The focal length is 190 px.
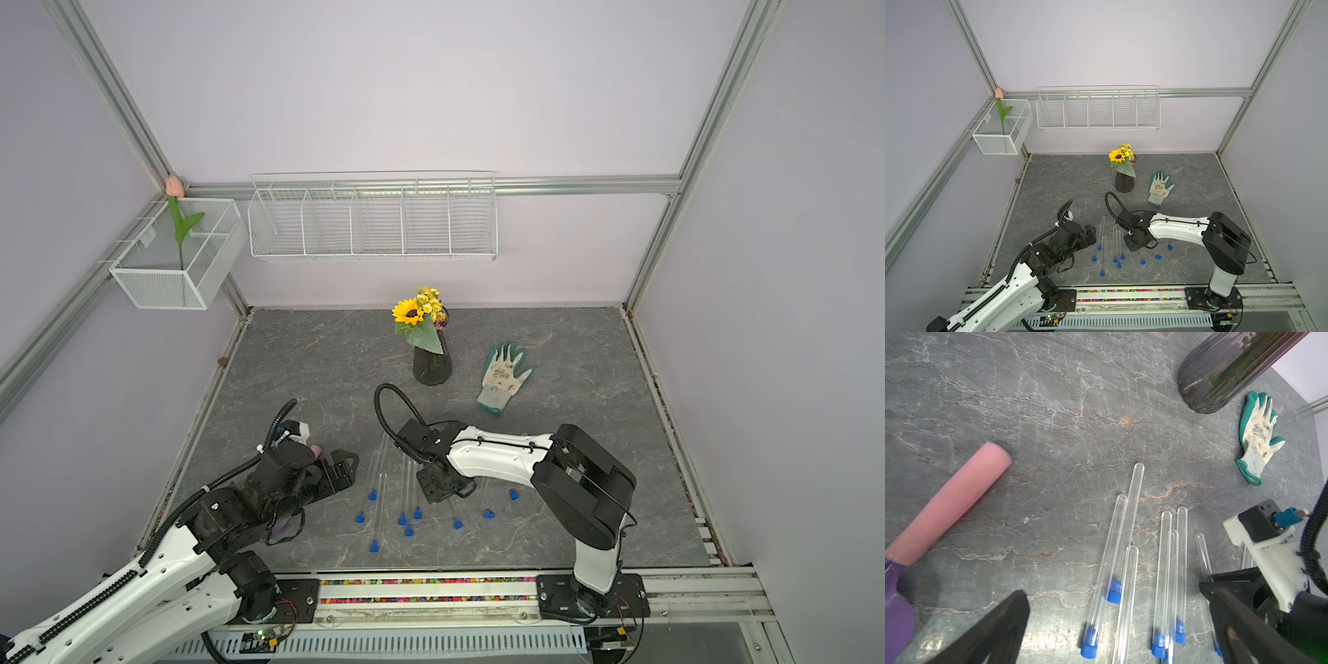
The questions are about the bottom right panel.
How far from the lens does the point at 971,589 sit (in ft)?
0.534

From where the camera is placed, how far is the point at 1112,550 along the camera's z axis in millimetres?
217

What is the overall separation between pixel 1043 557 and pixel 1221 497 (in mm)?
295

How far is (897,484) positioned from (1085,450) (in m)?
0.162

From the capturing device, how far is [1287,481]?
429 millimetres

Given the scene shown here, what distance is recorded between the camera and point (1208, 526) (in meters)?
0.290

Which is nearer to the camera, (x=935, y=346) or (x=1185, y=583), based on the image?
(x=935, y=346)

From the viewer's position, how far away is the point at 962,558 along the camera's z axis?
0.164 meters

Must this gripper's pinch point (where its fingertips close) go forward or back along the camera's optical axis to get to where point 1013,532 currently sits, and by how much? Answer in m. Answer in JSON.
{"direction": "forward", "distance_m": 0.085}

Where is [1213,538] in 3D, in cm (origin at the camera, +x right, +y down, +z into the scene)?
(17.1, 6.0, 29.1)

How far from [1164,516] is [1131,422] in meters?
0.130

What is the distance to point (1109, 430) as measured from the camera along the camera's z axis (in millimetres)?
242

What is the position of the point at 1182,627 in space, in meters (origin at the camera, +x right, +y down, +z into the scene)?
(0.096, 0.152, 0.230)

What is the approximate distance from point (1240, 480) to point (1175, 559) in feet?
0.720

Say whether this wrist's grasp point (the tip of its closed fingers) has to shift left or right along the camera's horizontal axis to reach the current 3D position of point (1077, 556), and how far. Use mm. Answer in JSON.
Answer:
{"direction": "left", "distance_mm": 35}

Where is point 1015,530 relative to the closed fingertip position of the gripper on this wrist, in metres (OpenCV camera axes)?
(-0.091, -0.021, 0.086)

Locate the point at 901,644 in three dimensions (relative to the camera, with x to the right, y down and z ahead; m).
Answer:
(-0.136, 0.092, 0.132)

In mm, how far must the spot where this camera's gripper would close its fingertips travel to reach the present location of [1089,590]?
115

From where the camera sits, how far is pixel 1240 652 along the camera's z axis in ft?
0.249

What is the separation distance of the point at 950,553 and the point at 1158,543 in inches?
8.53

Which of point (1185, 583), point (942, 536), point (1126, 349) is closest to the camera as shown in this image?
point (942, 536)

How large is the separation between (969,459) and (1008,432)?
0.140 feet

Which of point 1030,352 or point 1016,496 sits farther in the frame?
point 1030,352

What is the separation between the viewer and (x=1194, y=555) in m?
0.269

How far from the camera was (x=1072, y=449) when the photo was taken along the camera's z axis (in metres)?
0.217

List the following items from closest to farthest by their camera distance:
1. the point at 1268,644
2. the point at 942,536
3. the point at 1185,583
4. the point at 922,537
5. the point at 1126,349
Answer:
the point at 1268,644
the point at 922,537
the point at 942,536
the point at 1185,583
the point at 1126,349

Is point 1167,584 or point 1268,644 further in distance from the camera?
point 1167,584
